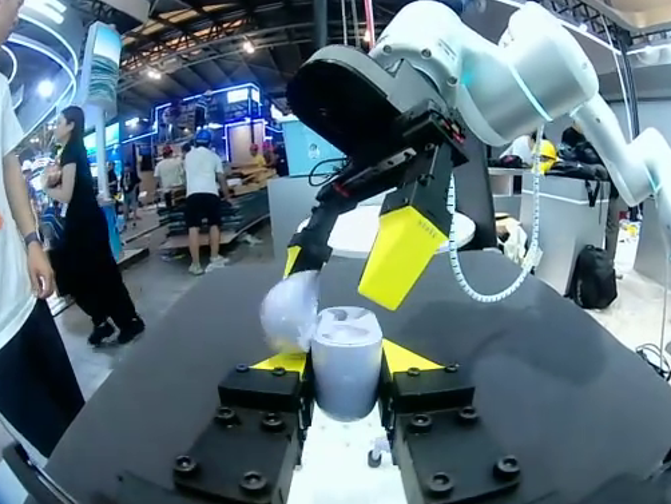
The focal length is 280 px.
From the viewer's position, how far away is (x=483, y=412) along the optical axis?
20.1 cm

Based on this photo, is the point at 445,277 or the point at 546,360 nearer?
the point at 546,360

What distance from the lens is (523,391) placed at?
0.689 ft

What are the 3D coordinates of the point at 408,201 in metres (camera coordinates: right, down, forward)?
(0.030, -0.021, 0.111)

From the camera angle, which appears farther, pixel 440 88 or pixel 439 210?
pixel 440 88

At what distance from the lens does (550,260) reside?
1611 millimetres

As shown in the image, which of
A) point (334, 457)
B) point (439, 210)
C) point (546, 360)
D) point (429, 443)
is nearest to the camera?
point (429, 443)

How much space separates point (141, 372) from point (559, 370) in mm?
492

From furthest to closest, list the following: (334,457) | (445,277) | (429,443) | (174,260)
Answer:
(174,260) > (445,277) > (334,457) > (429,443)

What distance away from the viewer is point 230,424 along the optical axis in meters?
0.07

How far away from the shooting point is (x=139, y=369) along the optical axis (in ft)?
0.89

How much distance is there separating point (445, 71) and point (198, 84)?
23.881 ft

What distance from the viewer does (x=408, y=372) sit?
3.35 inches

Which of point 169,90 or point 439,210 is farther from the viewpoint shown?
point 169,90

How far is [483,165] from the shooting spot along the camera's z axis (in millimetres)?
809

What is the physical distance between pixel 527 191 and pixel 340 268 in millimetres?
2018

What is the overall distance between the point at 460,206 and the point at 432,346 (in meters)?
0.92

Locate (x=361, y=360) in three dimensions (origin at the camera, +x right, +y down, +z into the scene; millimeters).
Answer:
(8, 36, 89)

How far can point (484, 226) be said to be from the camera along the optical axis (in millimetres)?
894

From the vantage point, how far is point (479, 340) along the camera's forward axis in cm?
30.7

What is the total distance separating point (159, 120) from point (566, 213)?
733.7 centimetres

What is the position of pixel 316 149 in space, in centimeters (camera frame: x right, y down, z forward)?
(-9.7, -50.0, 130.6)

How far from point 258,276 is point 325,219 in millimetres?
380
